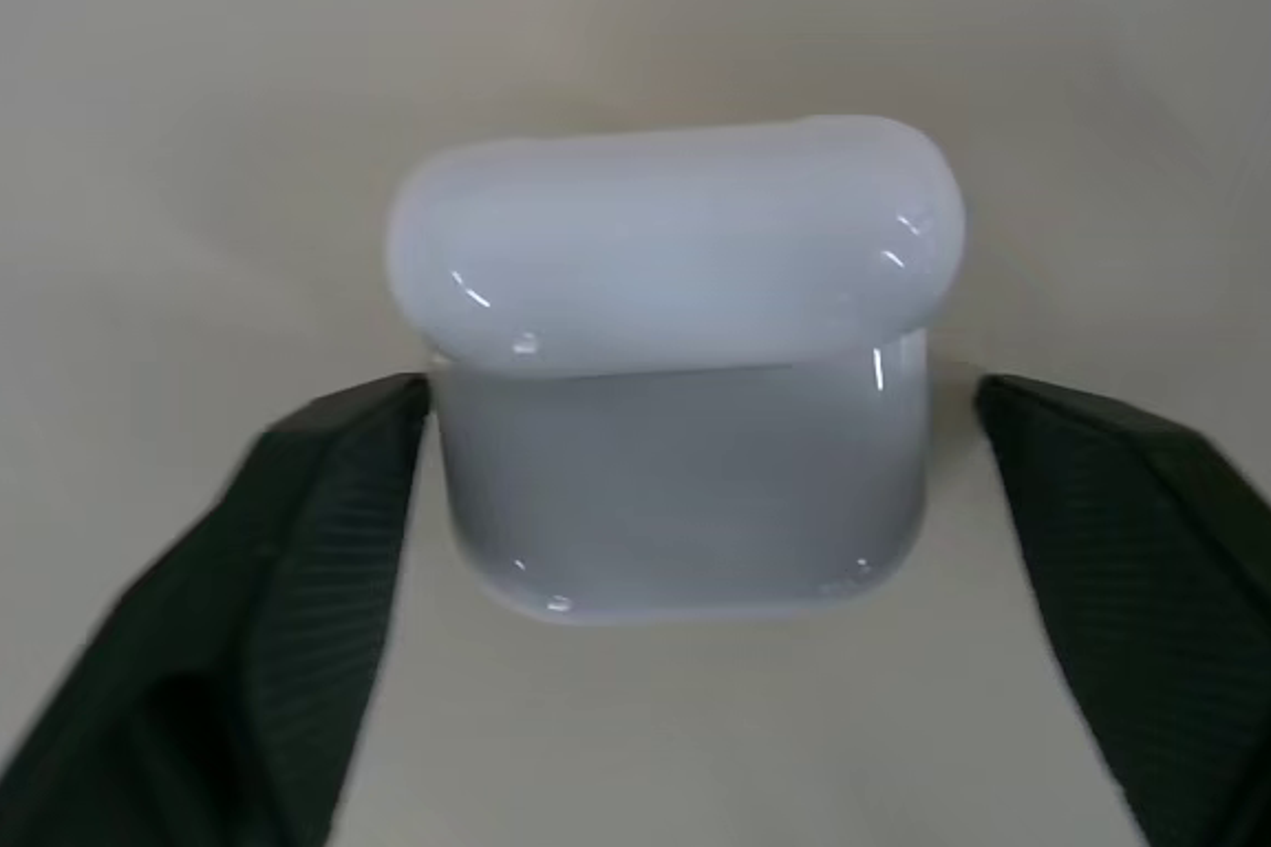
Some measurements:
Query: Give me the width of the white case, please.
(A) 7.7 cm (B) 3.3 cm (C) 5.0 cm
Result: (C)
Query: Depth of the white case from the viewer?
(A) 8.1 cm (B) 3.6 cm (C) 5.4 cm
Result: (A)
